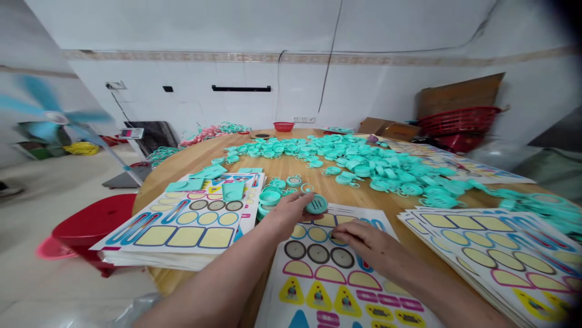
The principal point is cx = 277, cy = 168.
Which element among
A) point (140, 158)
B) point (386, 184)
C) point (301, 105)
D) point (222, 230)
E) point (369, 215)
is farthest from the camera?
point (140, 158)

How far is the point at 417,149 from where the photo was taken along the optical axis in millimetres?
769

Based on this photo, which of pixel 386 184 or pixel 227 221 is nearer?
pixel 227 221

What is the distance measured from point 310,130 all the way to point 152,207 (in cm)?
112.7

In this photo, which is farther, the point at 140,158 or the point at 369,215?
the point at 140,158

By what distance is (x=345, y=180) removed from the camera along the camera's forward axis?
44.5 centimetres

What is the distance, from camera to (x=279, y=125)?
3.531ft

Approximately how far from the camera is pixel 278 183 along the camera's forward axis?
380mm

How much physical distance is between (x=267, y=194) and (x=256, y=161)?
0.288 metres

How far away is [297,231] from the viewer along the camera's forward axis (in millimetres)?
279

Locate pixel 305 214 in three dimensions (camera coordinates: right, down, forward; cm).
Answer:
(5.5, 12.1, 28.1)

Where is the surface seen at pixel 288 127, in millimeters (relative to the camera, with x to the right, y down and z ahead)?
(83, -414, 1099)

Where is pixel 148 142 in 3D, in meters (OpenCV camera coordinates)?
(-1.497, -0.396, 1.647)

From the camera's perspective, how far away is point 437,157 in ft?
2.226

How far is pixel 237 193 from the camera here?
34.5cm

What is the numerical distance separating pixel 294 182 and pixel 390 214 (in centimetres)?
25.0

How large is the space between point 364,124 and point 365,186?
149.9cm

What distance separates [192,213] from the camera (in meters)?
0.288

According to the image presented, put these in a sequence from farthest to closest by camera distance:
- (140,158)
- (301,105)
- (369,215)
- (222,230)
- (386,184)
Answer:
(140,158) > (301,105) > (386,184) > (369,215) > (222,230)

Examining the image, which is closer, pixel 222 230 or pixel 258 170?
pixel 222 230

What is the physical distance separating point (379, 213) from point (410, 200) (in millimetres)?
125

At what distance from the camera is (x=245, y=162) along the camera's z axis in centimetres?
57.0

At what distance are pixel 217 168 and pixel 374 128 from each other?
1.492 meters
